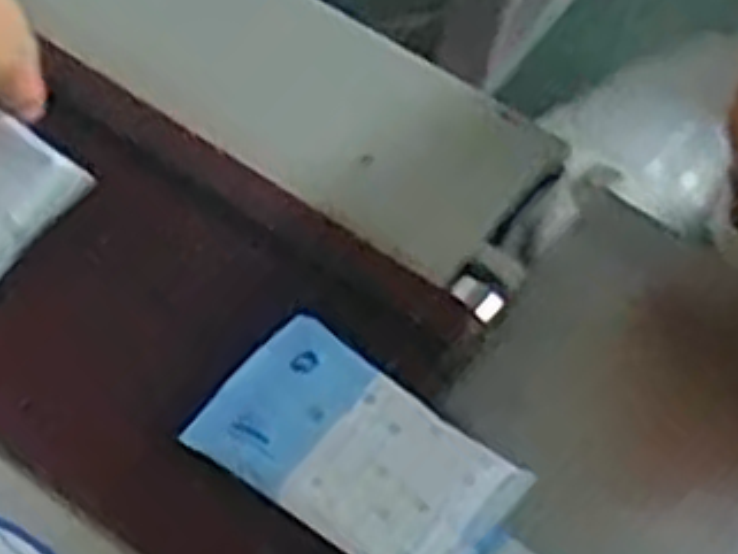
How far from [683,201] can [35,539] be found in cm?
61.9

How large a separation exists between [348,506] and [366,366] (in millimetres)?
69

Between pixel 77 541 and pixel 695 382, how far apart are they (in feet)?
1.267

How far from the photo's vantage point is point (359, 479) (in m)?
0.632

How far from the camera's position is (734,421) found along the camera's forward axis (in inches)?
32.52

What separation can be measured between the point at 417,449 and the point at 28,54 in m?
0.256

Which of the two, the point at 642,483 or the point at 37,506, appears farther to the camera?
the point at 642,483

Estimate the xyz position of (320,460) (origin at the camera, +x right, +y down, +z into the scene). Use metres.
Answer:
(-0.021, 0.081, 0.633)

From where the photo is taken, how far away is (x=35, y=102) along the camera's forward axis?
2.272ft

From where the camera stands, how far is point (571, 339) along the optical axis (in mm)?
867

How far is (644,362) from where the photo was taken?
85.4 cm

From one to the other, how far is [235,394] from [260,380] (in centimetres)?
1.4

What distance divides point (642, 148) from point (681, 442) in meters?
0.318

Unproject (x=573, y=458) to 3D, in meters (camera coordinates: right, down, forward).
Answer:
(0.115, 0.104, 0.843)

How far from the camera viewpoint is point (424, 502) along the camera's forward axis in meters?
0.634

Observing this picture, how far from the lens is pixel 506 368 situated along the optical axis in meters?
0.866

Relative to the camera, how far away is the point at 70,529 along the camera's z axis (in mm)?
614

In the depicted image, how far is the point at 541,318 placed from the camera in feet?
2.868

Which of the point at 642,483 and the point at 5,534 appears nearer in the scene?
the point at 5,534

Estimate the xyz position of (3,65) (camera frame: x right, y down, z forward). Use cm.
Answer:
(-16.6, -9.7, 65.0)
